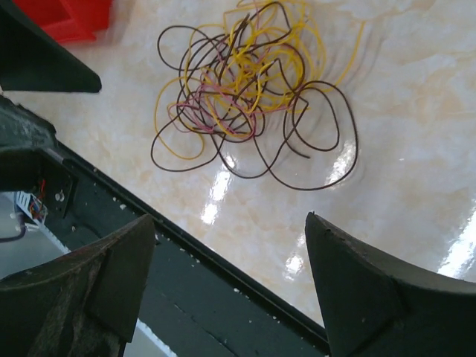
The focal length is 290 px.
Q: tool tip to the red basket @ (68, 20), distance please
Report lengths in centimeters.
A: 35.7
